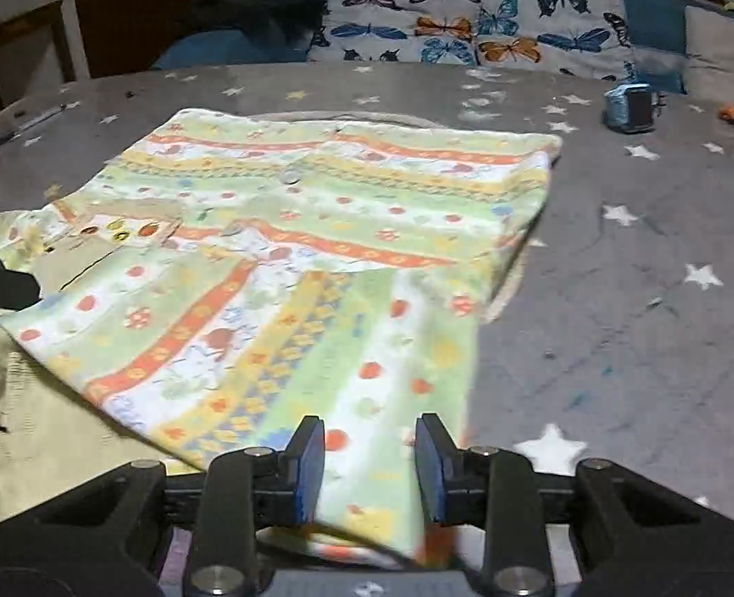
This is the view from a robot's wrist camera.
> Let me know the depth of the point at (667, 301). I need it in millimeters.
229 mm.
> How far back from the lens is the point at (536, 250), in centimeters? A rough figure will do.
27 cm.
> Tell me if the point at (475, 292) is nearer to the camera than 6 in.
No.
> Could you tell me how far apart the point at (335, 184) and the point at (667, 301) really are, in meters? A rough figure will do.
0.21 m.
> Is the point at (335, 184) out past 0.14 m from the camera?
Yes.
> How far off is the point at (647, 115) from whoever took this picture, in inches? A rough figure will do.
16 in.
